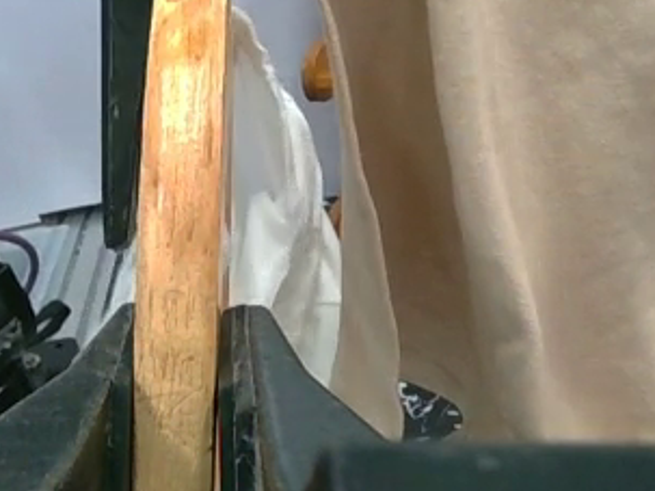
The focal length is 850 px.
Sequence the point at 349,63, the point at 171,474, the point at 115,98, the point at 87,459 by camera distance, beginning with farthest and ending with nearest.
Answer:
the point at 349,63 > the point at 115,98 > the point at 171,474 > the point at 87,459

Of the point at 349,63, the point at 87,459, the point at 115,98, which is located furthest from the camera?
the point at 349,63

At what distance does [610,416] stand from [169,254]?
0.684 ft

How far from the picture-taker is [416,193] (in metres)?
0.272

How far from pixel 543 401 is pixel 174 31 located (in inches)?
7.69

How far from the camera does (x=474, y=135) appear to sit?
9.60 inches

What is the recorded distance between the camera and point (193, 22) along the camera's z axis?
0.377 ft

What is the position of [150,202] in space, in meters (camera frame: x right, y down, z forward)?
(-0.023, -0.006, 0.109)

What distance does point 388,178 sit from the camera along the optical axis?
27.2 centimetres

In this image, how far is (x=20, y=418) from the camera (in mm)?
88

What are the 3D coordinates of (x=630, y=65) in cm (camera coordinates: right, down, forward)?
(8.2, -4.9, 24.1)

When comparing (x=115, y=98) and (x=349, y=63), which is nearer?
(x=115, y=98)

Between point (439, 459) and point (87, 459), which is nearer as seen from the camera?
point (439, 459)

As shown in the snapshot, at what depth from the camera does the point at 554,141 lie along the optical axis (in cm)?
25.0

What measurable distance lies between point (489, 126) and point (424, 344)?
0.296ft

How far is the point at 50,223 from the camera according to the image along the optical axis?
856 millimetres

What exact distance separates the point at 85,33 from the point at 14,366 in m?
0.338

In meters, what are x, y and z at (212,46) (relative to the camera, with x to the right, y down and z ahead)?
(-0.016, -0.027, 0.114)

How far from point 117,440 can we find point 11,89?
764mm

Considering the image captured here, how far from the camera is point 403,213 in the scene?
10.94 inches

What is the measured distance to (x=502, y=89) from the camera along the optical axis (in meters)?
0.243

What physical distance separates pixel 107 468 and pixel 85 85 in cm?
75.3

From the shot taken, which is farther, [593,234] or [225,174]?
[593,234]
